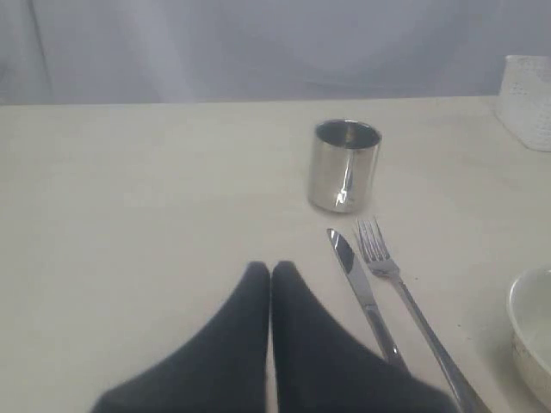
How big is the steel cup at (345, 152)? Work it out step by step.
True span ≈ 10.0 cm
Edges: (337, 213), (350, 120)
Span in pixels = √((350 − 337)² + (213 − 120)²) = 94 px
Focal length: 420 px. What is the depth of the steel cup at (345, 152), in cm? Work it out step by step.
Depth = focal length × true span / span in pixels = 420 × 10.0 / 94 = 44.7 cm
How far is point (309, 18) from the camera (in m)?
0.759
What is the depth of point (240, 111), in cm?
66.8
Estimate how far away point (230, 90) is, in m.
0.821
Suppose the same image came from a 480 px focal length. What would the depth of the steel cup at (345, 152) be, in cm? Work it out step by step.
Depth = focal length × true span / span in pixels = 480 × 10.0 / 94 = 51.1 cm
